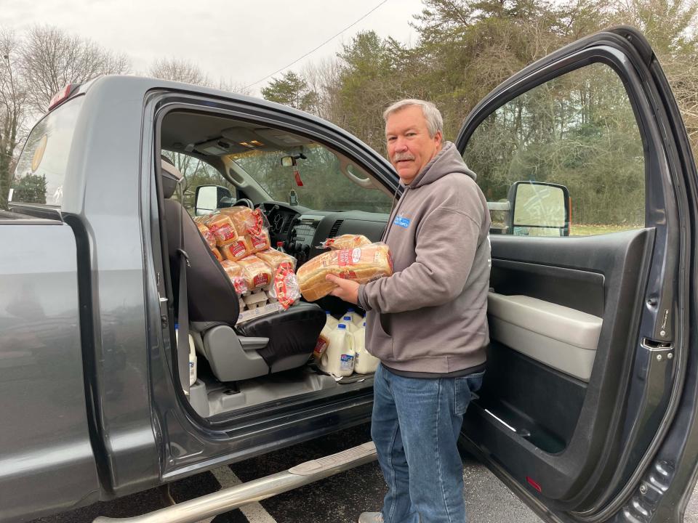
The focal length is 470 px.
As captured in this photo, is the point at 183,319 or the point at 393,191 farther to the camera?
the point at 393,191

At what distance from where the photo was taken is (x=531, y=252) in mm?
1759

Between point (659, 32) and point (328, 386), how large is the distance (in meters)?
3.61

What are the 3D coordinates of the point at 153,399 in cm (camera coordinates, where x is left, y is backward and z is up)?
(64, -154, -45)

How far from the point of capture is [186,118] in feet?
8.66

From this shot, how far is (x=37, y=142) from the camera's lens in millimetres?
2104

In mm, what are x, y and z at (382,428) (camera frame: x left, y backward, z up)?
(-134, -1895, -678)

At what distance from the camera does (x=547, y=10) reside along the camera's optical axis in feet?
45.7

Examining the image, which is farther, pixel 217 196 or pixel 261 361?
pixel 217 196

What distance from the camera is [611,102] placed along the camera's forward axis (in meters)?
1.58

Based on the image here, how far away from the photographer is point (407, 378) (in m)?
1.61

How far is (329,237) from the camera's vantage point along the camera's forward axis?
3.50 meters

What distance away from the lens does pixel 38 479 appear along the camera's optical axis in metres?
1.35

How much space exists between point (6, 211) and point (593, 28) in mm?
6736

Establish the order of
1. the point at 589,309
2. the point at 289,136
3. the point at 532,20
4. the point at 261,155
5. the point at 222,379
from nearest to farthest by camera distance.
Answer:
the point at 589,309 < the point at 222,379 < the point at 289,136 < the point at 261,155 < the point at 532,20

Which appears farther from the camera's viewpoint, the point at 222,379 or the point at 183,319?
the point at 222,379

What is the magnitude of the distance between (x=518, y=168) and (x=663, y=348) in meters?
1.04

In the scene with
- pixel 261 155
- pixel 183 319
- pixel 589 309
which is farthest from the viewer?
pixel 261 155

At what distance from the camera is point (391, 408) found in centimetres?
185

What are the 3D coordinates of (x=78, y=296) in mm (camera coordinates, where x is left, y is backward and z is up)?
(803, -1391, -103)

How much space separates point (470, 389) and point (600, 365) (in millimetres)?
453

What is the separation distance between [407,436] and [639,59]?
1386 millimetres

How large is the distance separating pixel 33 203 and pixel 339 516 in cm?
190
